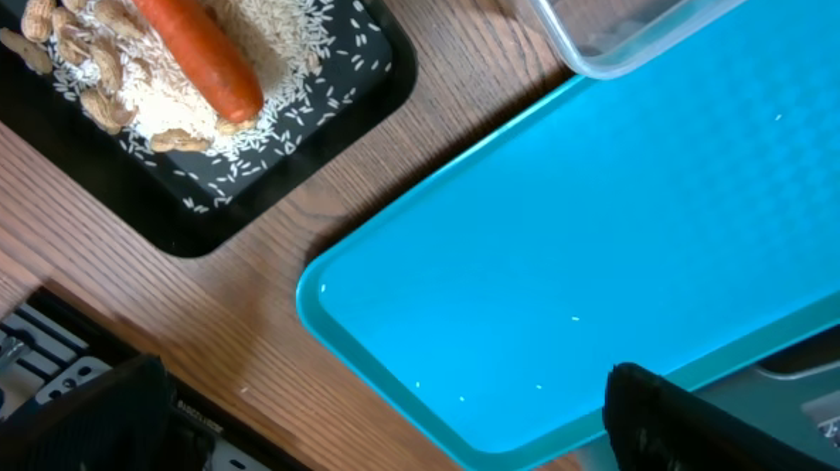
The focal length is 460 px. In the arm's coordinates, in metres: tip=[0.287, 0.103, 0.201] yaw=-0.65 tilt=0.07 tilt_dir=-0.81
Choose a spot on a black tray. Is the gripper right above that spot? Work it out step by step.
Black tray: at (149, 193)
Going straight down, the gripper lands at: (364, 134)
Gap right in the picture ≈ -0.134 m
Gap up in the picture ≈ -0.042 m
Picture right, in the arm's axes = (cos(yaw), sin(yaw)) = (cos(-0.65), sin(-0.65)) = (0.796, -0.605)
Picture up, in the arm's axes = (-sin(yaw), cos(yaw)) = (0.605, 0.796)
Move = gap right × picture right + gap up × picture up = -0.134 × (0.796, -0.605) + (-0.042) × (0.605, 0.796) = (-0.132, 0.048) m
Goal = tip + move = (0.287, 0.103) + (-0.132, 0.048) = (0.155, 0.151) m
Length of the move = √((-0.132)² + 0.048²) = 0.140 m
Lined up (within 0.02 m)? 0.140 ≥ 0.02, so no
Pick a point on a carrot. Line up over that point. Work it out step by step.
Carrot: at (218, 70)
Going straight down, the gripper lands at: (364, 134)
Gap right in the picture ≈ -0.072 m
Gap up in the picture ≈ 0.036 m
Picture right, in the arm's axes = (cos(yaw), sin(yaw)) = (cos(-0.65), sin(-0.65)) = (0.796, -0.605)
Picture up, in the arm's axes = (-sin(yaw), cos(yaw)) = (0.605, 0.796)
Move = gap right × picture right + gap up × picture up = -0.072 × (0.796, -0.605) + 0.036 × (0.605, 0.796) = (-0.036, 0.072) m
Goal = tip + move = (0.287, 0.103) + (-0.036, 0.072) = (0.251, 0.175) m
Length of the move = √((-0.036)² + 0.072²) = 0.080 m
Lined up already (within 0.02 m)? 0.080 ≥ 0.02, so no
